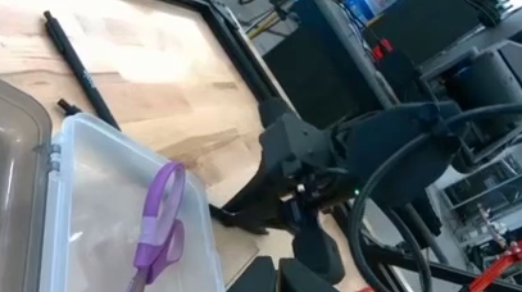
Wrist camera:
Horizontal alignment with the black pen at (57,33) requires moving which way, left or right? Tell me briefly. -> With the gripper as reference, the black pen at (57,33) sits to the left.
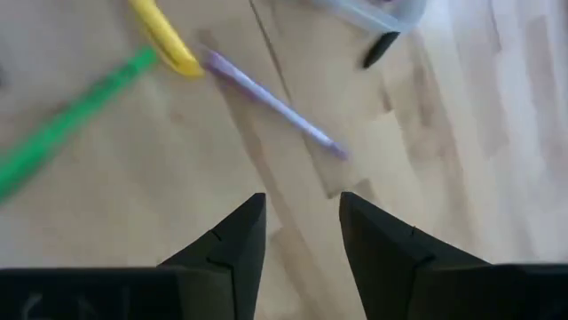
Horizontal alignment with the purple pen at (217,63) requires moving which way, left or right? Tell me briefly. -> With the gripper as reference, the purple pen at (217,63) sits to the left.
